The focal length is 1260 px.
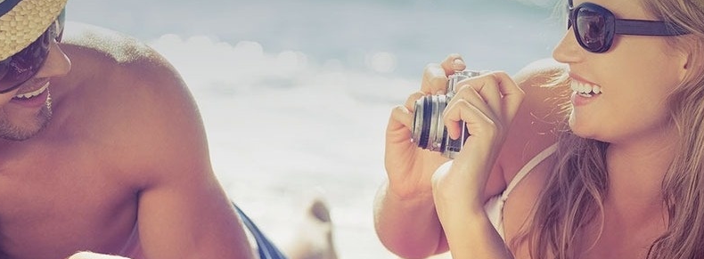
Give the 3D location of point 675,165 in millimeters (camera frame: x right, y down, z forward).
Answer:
(712, 79, 2875)

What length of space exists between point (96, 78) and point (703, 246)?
1.50 meters

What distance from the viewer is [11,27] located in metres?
2.66

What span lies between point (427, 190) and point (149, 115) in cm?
72

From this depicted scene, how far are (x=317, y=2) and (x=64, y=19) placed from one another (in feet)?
25.6

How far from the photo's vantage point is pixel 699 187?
2.81m

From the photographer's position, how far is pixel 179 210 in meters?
3.11

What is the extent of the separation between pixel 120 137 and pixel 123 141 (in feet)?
0.04

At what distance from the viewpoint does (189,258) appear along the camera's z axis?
309 cm

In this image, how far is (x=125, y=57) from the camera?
127 inches

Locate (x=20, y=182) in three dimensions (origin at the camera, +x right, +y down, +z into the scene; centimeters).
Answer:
(-83, 13, 312)

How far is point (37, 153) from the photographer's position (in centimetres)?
313

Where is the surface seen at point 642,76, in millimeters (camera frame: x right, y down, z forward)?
(619, -113, 2777)

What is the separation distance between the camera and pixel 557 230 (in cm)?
309

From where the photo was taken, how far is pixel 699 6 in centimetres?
269

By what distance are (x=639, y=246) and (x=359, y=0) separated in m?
8.05

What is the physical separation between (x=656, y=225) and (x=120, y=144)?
4.26 ft

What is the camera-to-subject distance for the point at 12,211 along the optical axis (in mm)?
3169
